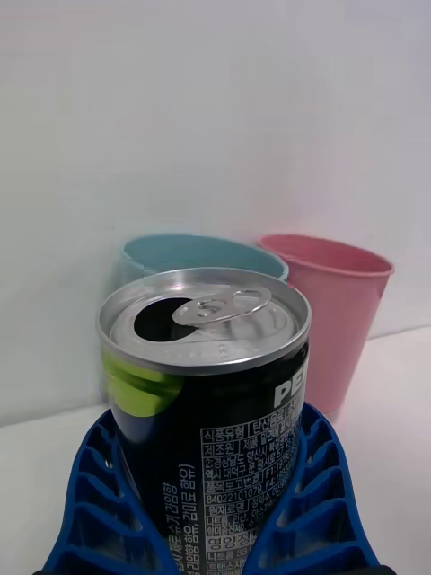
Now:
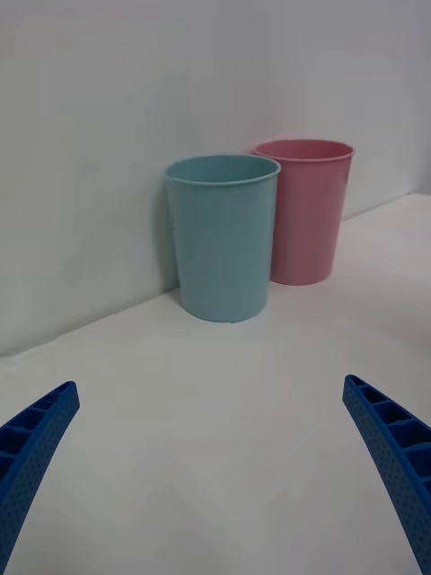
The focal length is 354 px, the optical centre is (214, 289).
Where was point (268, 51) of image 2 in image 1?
[298, 128]
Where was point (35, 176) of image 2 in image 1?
out of view
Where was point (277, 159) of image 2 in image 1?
[285, 259]
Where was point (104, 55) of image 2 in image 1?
[70, 78]
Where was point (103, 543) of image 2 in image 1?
out of view
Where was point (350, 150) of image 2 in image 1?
[389, 267]
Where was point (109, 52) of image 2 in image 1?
[78, 77]
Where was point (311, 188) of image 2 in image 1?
[326, 307]
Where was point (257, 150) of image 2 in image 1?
[262, 242]
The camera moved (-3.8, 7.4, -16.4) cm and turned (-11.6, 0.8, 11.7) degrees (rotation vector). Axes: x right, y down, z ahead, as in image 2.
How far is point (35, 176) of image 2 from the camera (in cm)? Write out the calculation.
Match in image 1: out of view, so can't triangulate
Depth ≈ 44.8 cm
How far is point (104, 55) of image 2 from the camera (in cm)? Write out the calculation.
Match in image 1: (70, 78)
Lens distortion: small
Corrected for the turn = (70, 78) rotated by (11.6, -0.8, -11.7) degrees = (-13, 7)
Disparity in x = -13 − 104 = -117 px
Pixels from centre = -13 − 214 = -227 px
Depth = (focal length × move right − pixels from centre × move ahead) ÷ disparity = (354 × (-3.8) − (-227) × (-16.4)) ÷ (-117) = (-1345.2 − 3722.8) ÷ (-117) = -5068 ÷ (-117) = 43.3 cm
